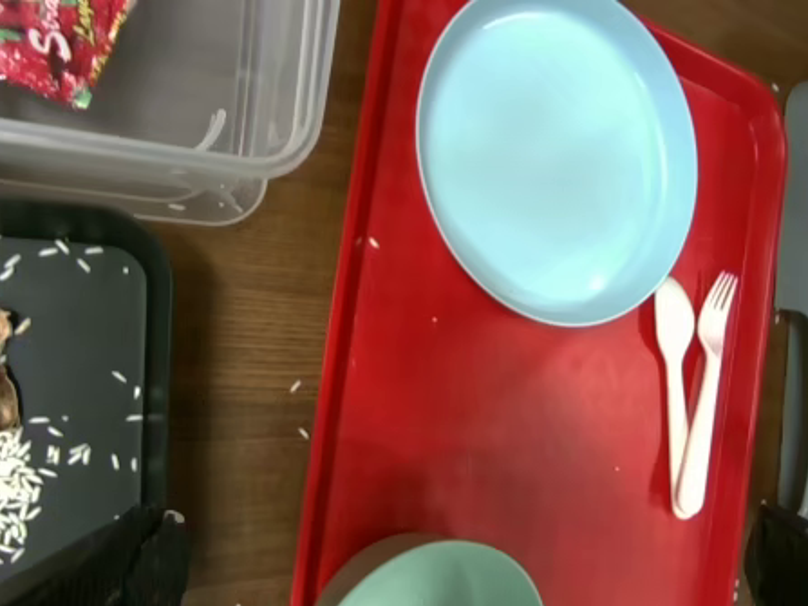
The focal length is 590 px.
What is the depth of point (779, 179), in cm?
40.5
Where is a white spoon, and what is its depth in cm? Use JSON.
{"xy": [673, 304], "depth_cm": 36.9}
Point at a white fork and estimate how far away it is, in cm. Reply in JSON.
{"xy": [716, 306], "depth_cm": 38.8}
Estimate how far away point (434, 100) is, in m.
0.295
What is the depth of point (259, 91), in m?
0.258
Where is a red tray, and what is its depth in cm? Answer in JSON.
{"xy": [492, 440], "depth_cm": 32.1}
